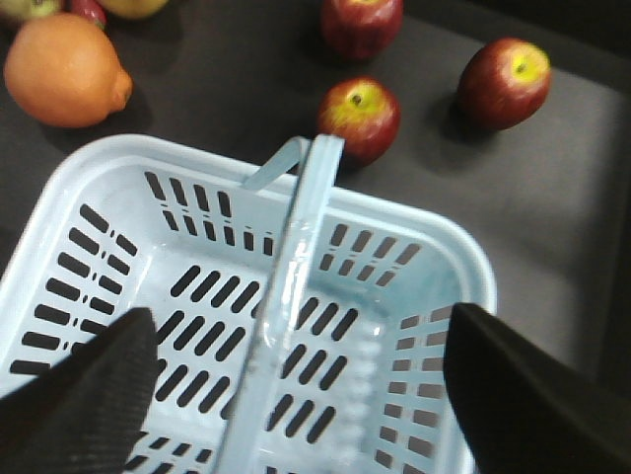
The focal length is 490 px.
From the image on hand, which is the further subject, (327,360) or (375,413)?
(327,360)

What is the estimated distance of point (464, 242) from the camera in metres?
0.297

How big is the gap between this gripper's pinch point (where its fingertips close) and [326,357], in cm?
30.2

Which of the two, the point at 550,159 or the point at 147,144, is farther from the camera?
the point at 550,159

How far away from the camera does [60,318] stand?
33.0 centimetres

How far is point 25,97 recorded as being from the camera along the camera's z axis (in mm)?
397

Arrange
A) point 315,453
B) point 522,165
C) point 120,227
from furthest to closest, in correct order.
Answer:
point 522,165 > point 315,453 > point 120,227

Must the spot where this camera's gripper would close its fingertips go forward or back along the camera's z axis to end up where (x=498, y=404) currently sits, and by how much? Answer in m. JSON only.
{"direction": "back", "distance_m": 0.039}

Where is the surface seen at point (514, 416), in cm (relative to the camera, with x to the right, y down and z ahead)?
(3.1, 3.0, 7.5)

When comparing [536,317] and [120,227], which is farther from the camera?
[536,317]

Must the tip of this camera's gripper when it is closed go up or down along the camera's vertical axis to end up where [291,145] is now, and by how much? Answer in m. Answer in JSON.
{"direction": "up", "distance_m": 0.058}

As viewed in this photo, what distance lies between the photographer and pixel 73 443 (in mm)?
64

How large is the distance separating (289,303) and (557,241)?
1.324 feet

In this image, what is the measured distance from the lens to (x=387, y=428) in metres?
0.363

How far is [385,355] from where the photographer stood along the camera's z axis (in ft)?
1.297

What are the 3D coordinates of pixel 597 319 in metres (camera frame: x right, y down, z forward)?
(0.260, 0.092, 0.447)

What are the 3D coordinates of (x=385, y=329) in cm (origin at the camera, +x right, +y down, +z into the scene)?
(6.3, 9.3, 40.7)

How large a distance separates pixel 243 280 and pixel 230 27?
10.91 inches

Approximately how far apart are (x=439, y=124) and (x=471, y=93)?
67 mm

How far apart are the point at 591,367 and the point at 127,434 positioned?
0.455 metres

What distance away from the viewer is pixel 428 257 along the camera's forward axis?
0.313 metres

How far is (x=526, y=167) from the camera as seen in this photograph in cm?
49.7

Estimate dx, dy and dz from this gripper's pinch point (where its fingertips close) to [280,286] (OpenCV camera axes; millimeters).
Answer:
(-9, -9, 31)

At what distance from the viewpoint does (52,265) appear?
0.290 metres

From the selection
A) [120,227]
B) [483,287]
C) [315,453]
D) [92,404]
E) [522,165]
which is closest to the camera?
[92,404]

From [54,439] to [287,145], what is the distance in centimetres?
14.9

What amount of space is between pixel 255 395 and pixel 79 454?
0.268 ft
